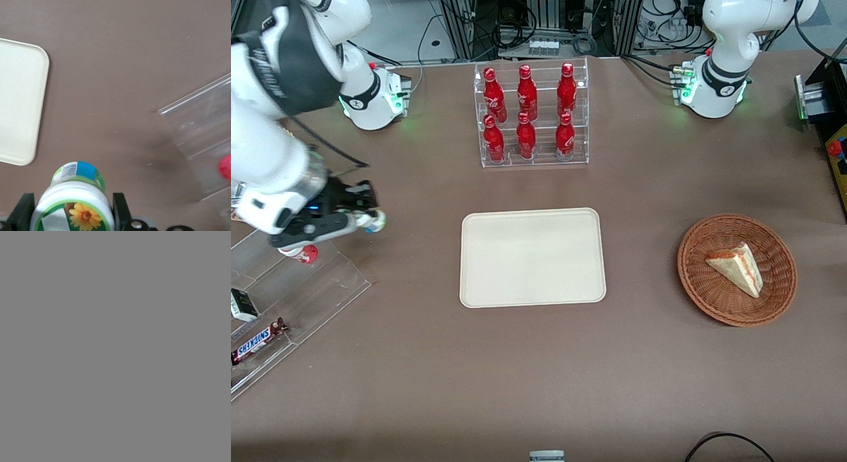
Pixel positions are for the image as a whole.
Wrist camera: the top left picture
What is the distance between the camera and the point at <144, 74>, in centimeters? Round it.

49 centimeters

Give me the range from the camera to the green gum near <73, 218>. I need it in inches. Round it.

5 inches

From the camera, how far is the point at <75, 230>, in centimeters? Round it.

13 centimeters

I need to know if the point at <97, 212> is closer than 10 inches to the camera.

yes

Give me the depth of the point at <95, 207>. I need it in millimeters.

134 millimeters

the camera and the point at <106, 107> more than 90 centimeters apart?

no

